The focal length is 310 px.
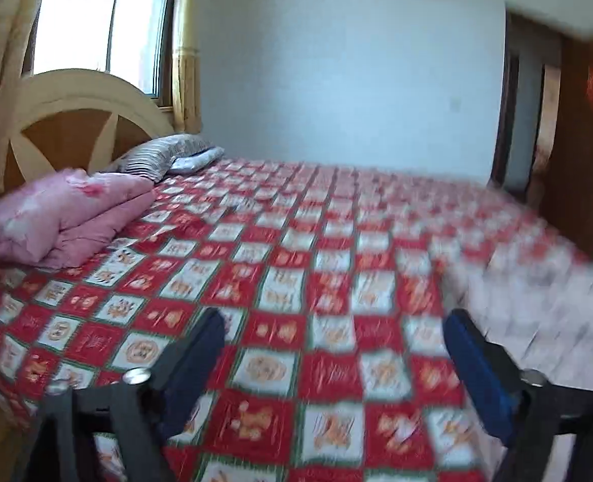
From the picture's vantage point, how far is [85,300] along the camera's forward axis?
1.715 feet

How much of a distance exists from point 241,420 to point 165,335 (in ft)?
0.672

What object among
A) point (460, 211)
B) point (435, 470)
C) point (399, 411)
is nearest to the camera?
point (435, 470)

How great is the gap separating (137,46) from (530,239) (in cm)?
228.5

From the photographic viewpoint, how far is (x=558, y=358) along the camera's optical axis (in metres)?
0.343

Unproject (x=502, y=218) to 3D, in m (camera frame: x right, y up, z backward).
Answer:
(0.785, 0.082, -1.011)

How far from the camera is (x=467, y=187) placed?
4.624ft

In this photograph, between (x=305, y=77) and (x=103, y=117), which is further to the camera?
(x=305, y=77)

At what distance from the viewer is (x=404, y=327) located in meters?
0.488

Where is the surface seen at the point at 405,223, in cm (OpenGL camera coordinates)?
(33.4, 5.2, -92.1)

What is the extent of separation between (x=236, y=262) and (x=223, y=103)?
6.617ft

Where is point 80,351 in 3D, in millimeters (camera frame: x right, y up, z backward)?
(-360, -183, -402)

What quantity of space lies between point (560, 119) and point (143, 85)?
343.0 cm

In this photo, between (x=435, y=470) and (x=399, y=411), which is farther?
(x=399, y=411)

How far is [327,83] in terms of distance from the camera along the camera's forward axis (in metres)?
2.142

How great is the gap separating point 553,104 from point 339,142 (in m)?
3.225

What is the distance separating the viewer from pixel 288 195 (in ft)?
3.742

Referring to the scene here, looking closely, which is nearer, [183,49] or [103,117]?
[103,117]

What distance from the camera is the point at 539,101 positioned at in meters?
2.973

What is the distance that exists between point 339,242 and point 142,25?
1887 mm

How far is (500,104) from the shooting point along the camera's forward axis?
1.952m

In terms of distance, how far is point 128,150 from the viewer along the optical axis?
1375 mm

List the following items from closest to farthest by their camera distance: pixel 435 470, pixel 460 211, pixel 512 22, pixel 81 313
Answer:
pixel 435 470 → pixel 81 313 → pixel 460 211 → pixel 512 22
